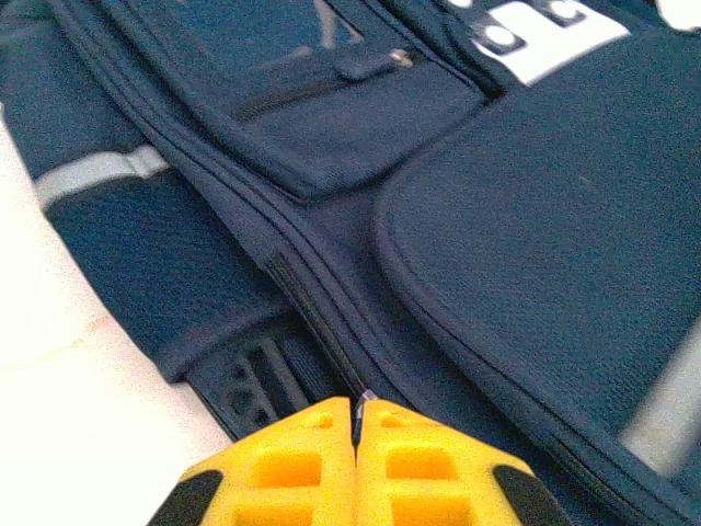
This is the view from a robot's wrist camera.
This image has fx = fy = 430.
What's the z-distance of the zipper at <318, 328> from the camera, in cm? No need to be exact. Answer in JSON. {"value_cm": 14}
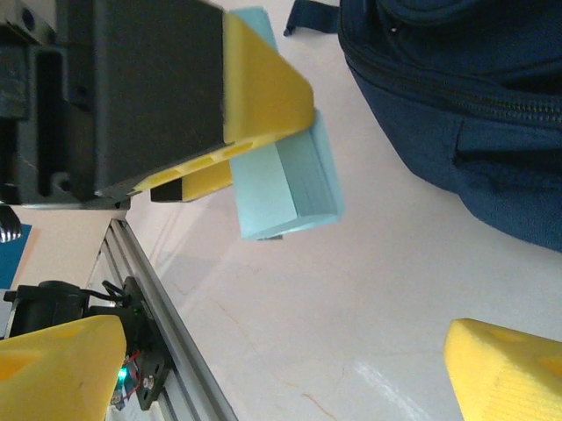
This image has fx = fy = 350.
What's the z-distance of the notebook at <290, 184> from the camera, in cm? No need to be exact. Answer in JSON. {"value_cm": 11}
